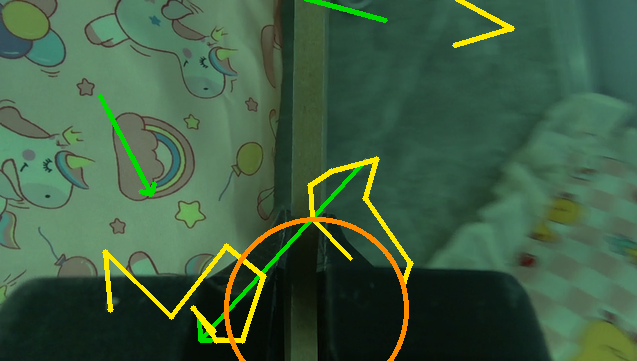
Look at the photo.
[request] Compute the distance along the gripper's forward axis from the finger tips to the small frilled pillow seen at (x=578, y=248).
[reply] approx. 2.5 centimeters
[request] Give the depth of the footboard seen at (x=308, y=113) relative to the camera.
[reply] approx. 12.7 centimeters
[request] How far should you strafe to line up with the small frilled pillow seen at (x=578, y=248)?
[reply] 18.0 centimeters right
